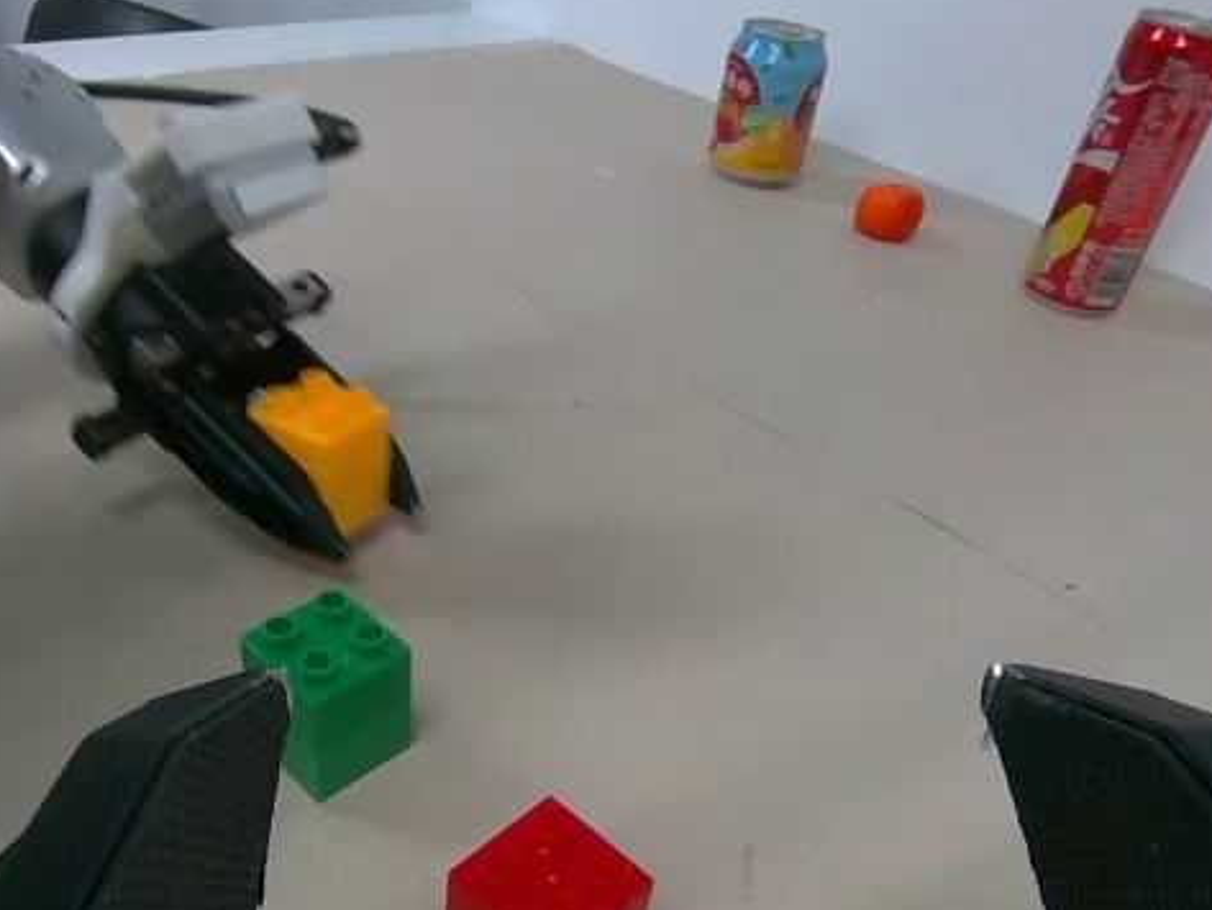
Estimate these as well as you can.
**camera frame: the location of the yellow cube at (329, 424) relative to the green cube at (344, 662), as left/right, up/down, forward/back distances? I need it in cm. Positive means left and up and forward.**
(1.4, 6.5, 4.9)

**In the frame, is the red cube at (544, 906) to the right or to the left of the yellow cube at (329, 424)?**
right

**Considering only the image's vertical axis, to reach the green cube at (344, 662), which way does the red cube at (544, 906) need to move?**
up

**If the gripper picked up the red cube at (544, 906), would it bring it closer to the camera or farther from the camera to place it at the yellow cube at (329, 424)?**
farther

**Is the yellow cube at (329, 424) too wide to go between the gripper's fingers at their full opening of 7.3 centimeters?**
No

